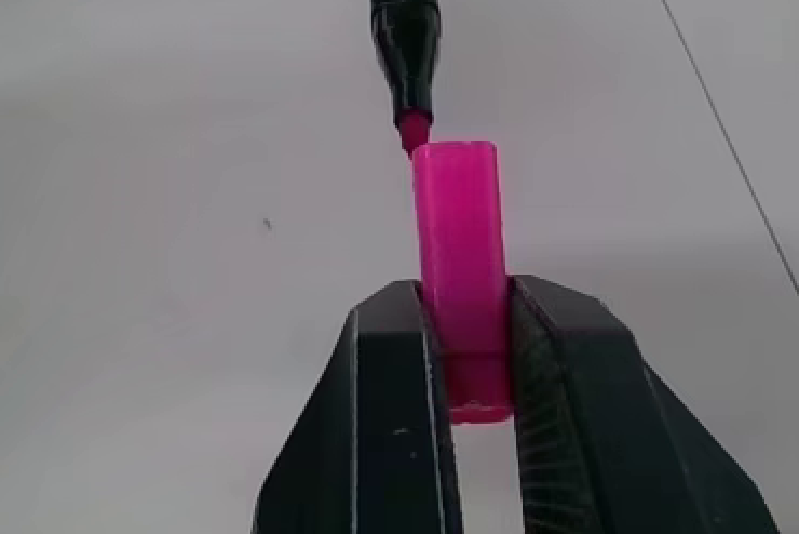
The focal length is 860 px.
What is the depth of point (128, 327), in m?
0.23
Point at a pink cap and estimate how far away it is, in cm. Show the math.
Position in the image: (452, 174)
Edge pixels: (452, 143), (476, 423)
Apparent span = √((476 - 452)² + (423 - 143)²) = 281 px
Real span ≈ 3.3 cm
Depth = focal length · real span / apparent span = 860 · 3.3 / 281 = 10.1 cm
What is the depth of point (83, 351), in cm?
22.8
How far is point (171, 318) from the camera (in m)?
0.24
